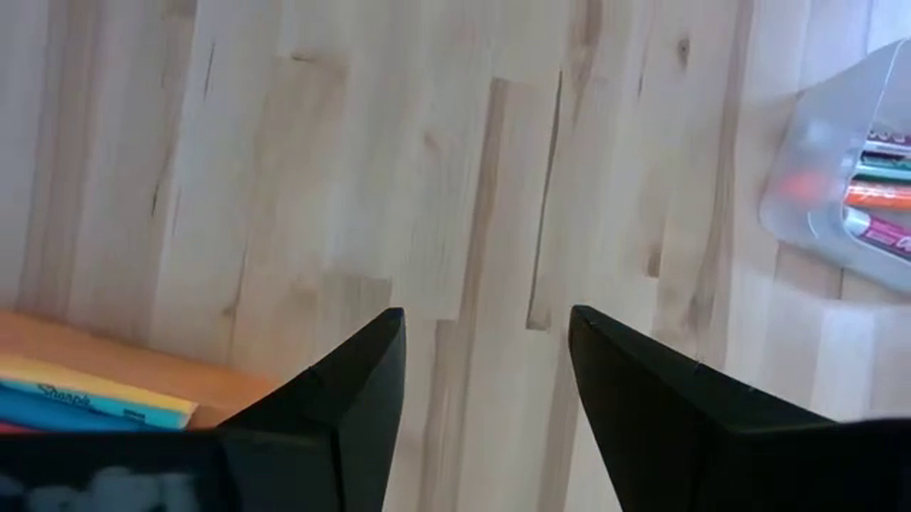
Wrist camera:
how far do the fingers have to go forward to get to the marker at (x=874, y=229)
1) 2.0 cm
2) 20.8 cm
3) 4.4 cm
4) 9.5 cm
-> 2) 20.8 cm
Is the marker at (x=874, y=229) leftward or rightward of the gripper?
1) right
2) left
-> 1) right
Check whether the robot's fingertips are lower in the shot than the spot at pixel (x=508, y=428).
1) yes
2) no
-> 2) no
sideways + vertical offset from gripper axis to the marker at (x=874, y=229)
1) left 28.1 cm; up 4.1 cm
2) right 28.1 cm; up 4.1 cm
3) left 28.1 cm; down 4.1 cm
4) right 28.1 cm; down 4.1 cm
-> 4) right 28.1 cm; down 4.1 cm
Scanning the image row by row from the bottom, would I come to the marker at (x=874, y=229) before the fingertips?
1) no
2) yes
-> 1) no
